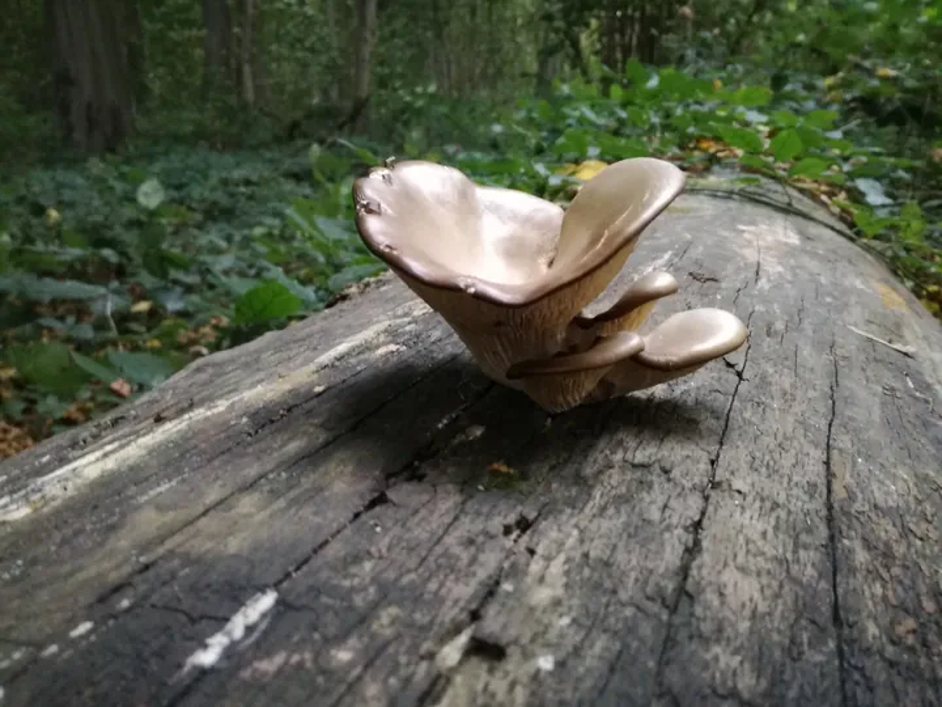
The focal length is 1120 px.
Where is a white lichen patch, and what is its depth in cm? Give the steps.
Location: (233, 630)
Edge pixels: (185, 672), (275, 591)
Apparent size = sqrt((275 - 185)^2 + (672 - 591)^2) = 121 px
Real size ≈ 2.8 cm
Depth = focal length * real size / apparent size = 1120 * 2.8 / 121 = 25.9 cm
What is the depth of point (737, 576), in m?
0.284
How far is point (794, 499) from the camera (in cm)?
32.0
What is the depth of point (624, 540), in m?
0.293
